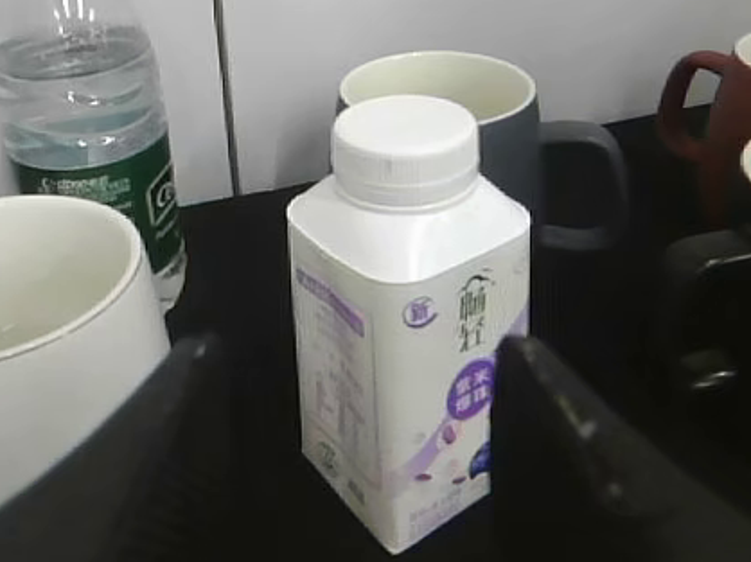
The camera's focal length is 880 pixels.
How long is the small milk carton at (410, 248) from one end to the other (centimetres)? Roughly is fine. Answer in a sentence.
The longest side of the small milk carton at (410, 248) is approximately 12 cm.
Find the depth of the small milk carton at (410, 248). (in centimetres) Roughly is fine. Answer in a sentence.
The range from the camera to the small milk carton at (410, 248) is 22 cm.
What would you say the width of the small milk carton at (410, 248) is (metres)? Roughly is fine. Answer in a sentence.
A gripper closing on the small milk carton at (410, 248) needs an opening of about 0.06 m.
